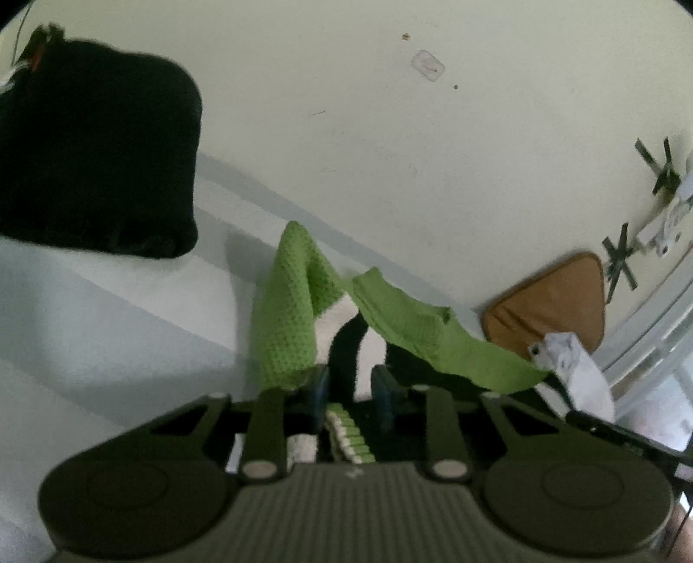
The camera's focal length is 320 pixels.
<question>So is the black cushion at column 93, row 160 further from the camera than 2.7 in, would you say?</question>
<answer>Yes.</answer>
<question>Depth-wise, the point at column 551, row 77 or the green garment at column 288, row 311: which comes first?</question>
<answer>The green garment at column 288, row 311.</answer>
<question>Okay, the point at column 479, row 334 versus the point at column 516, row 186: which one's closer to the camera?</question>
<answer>The point at column 516, row 186.</answer>
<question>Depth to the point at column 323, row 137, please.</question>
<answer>12.5 in.</answer>
